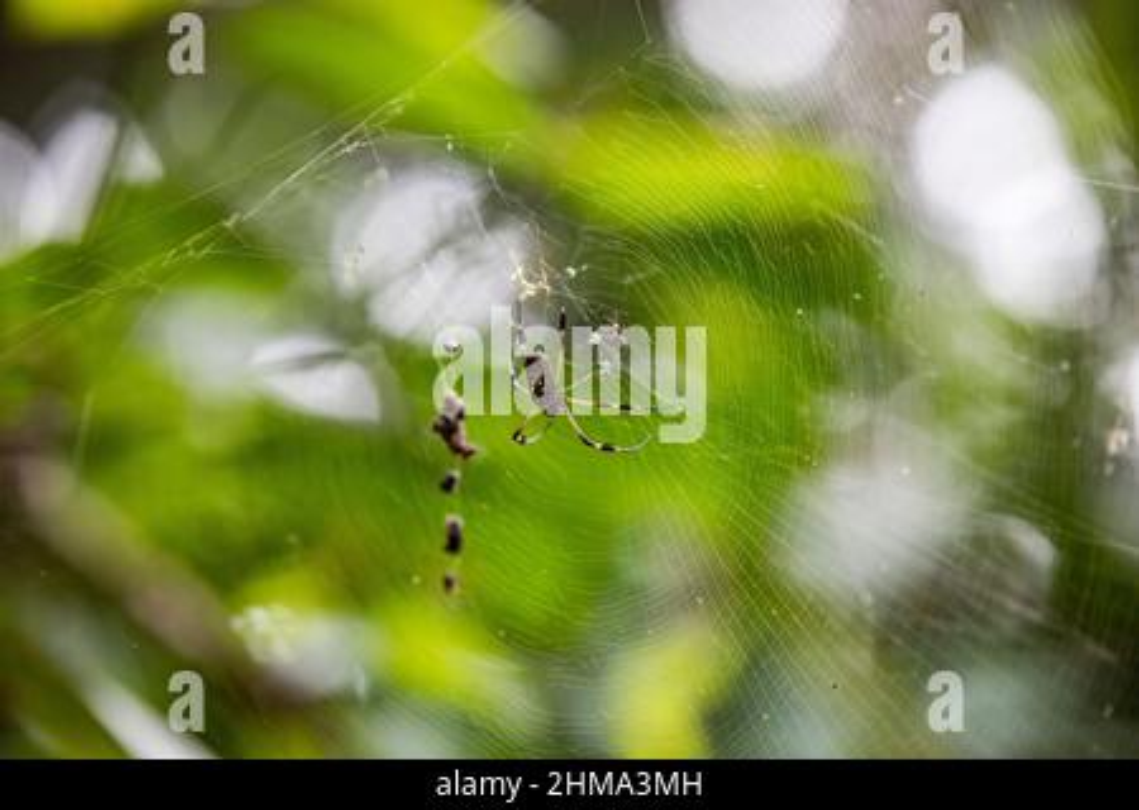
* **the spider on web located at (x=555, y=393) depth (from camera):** 68.1 centimeters.
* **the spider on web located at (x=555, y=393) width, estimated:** 4.8 centimeters.
